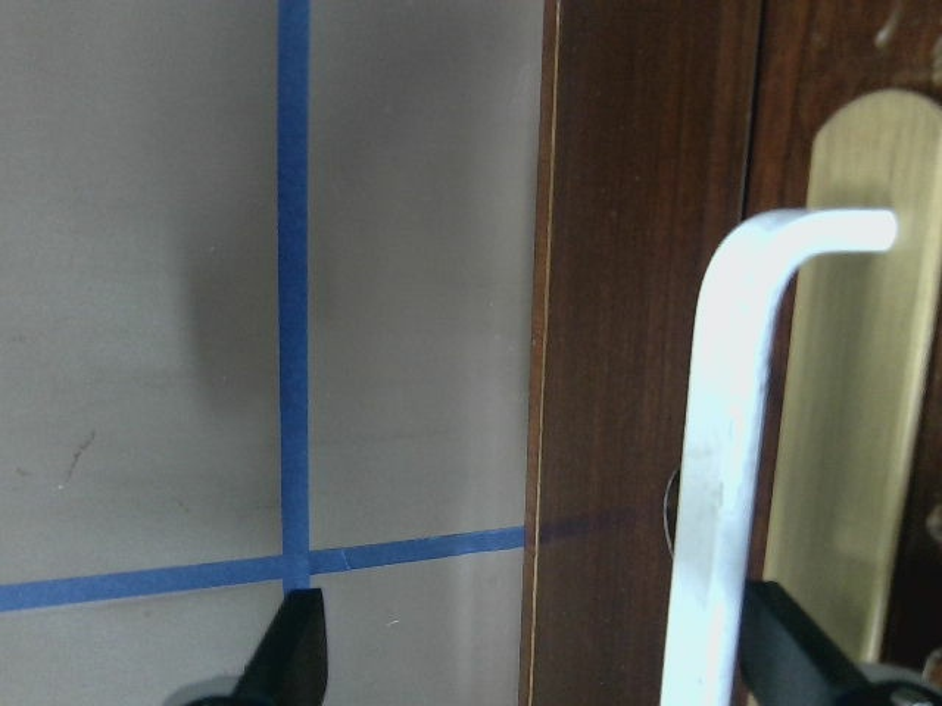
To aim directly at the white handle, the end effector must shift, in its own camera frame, up.
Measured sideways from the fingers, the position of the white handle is 3 centimetres to the right.
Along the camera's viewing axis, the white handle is 11 centimetres out.
